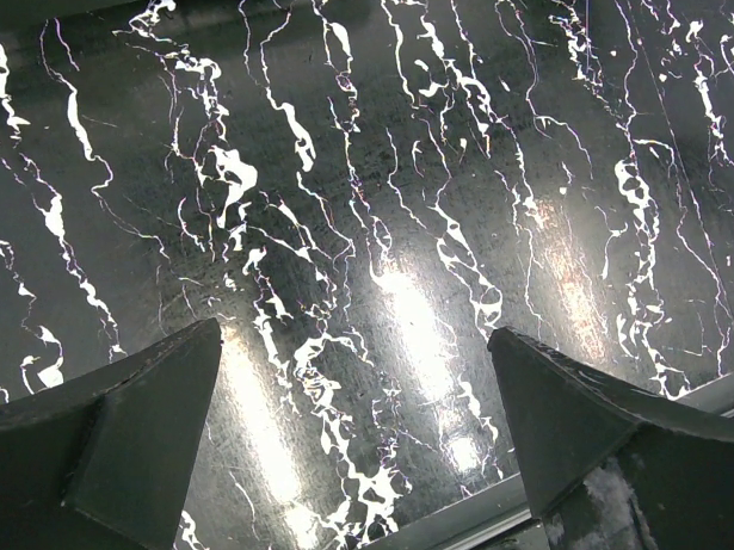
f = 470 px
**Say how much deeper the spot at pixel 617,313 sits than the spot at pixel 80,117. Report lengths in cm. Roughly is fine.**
around 6 cm

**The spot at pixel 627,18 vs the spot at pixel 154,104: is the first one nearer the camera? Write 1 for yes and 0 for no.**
0

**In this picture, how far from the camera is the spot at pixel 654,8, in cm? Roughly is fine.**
around 39 cm

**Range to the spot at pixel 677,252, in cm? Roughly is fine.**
around 39 cm

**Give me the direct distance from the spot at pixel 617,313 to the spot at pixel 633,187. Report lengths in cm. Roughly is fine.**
around 10 cm

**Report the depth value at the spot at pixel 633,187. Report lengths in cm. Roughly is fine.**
around 38 cm

